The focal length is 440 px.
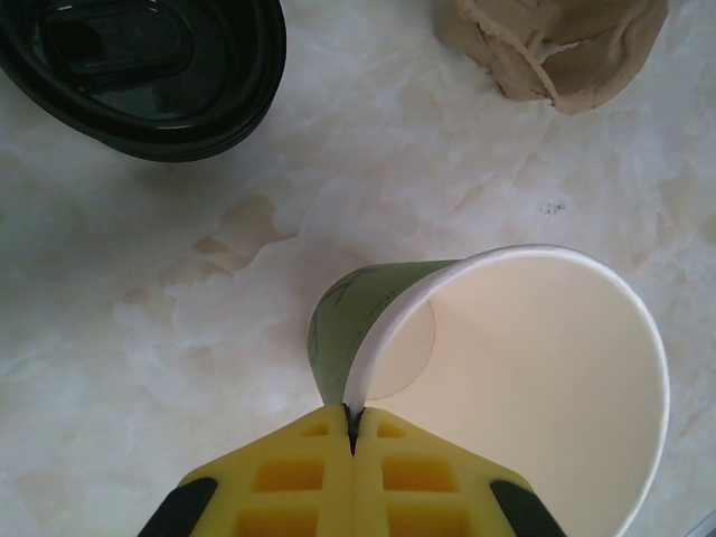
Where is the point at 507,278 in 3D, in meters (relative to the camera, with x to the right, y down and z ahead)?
(0.048, 0.002, 0.135)

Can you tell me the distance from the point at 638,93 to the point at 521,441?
0.218 metres

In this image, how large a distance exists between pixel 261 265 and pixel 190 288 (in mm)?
32

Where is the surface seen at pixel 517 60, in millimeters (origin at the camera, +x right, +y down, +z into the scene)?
(67, -84, 175)

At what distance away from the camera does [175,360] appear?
0.630 feet

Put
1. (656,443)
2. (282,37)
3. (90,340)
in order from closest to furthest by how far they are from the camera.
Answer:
1. (656,443)
2. (282,37)
3. (90,340)

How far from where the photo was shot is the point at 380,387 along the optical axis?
0.646 ft

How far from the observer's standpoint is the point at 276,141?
0.201m

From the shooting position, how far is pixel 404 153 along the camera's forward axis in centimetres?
21.6

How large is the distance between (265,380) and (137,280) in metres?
0.071

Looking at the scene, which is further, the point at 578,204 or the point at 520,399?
the point at 578,204

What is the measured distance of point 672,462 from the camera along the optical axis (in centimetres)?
25.9

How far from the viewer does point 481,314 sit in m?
0.165

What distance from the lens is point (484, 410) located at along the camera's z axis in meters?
0.160

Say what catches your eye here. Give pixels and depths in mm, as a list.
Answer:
- cup (526, 369): 150 mm
- lids (147, 67): 154 mm

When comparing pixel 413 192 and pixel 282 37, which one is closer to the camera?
pixel 282 37

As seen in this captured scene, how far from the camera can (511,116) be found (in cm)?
22.9

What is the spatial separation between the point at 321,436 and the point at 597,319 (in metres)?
0.085
